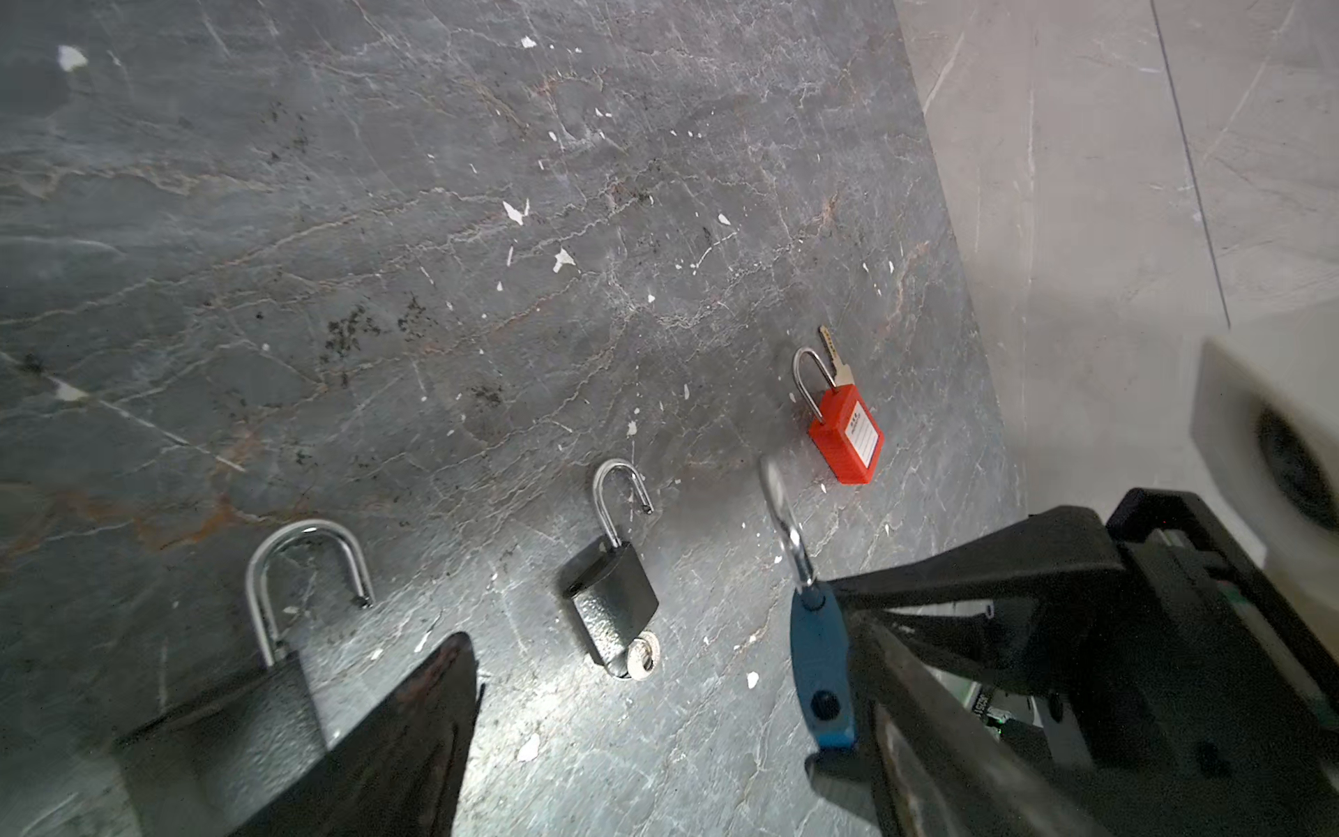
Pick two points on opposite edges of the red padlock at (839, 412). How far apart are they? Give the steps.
Real span ≈ 3.9 cm
Opposite edges: (808, 430), (862, 400)
Apparent span = √((862 - 808)² + (430 - 400)²) = 62 px
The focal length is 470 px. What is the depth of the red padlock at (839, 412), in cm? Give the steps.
Depth = focal length × real span / apparent span = 470 × 3.9 / 62 = 29.6 cm
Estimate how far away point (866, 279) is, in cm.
36.8
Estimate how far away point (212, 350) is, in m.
0.124
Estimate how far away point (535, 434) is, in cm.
17.7
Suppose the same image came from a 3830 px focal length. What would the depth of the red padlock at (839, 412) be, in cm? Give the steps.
Depth = focal length × real span / apparent span = 3830 × 3.9 / 62 = 240.9 cm
